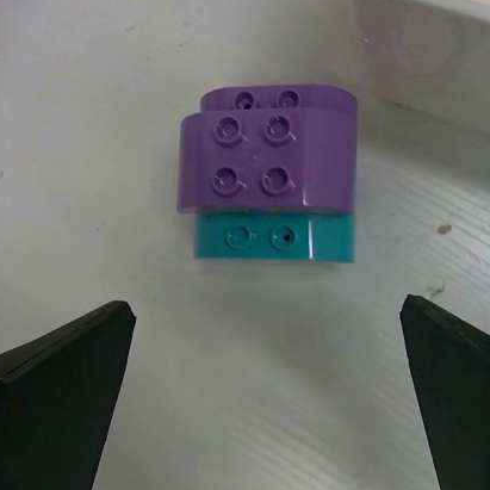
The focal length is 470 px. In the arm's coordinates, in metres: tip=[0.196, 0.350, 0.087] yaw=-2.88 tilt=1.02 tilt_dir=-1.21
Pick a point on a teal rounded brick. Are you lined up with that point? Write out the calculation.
Teal rounded brick: at (308, 237)
Going straight down, the gripper lands at: (294, 309)
Error right in the picture ≈ 0.012 m
Error up in the picture ≈ 0.024 m
Picture right, in the arm's axes = (cos(yaw), sin(yaw)) = (cos(-2.88), sin(-2.88)) = (-0.966, -0.259)
Picture up, in the arm's axes = (-sin(yaw), cos(yaw)) = (0.259, -0.966)
Move = error right × picture right + error up × picture up = 0.012 × (-0.966, -0.259) + 0.024 × (0.259, -0.966) = (-0.005, -0.026) m
Target = tip + move = (0.196, 0.350) + (-0.005, -0.026) = (0.191, 0.324) m
Length of the move = √((-0.005)² + (-0.026)²) = 0.026 m
Lined up (within 0.02 m)? 0.026 ≥ 0.02, so no
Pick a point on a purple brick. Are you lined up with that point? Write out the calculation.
Purple brick: at (260, 157)
Going straight down, the gripper lands at: (294, 309)
Error right in the picture ≈ 0.000 m
Error up in the picture ≈ 0.047 m
Picture right, in the arm's axes = (cos(yaw), sin(yaw)) = (cos(-2.88), sin(-2.88)) = (-0.966, -0.259)
Picture up, in the arm's axes = (-sin(yaw), cos(yaw)) = (0.259, -0.966)
Move = error right × picture right + error up × picture up = 0.000 × (-0.966, -0.259) + 0.047 × (0.259, -0.966) = (0.012, -0.045) m
Target = tip + move = (0.196, 0.350) + (0.012, -0.045) = (0.208, 0.305) m
Length of the move = √(0.012² + (-0.045)²) = 0.047 m
Lined up (within 0.02 m)? 0.047 ≥ 0.02, so no
